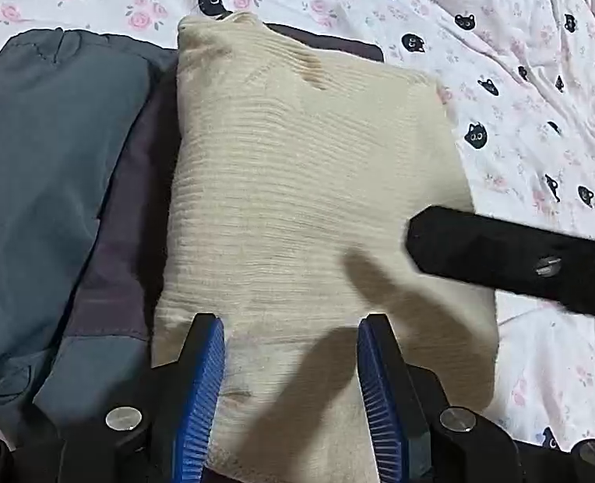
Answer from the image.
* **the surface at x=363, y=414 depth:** 13 centimeters.
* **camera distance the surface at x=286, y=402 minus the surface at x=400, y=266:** -2 centimeters.
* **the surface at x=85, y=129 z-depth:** 13 centimeters.
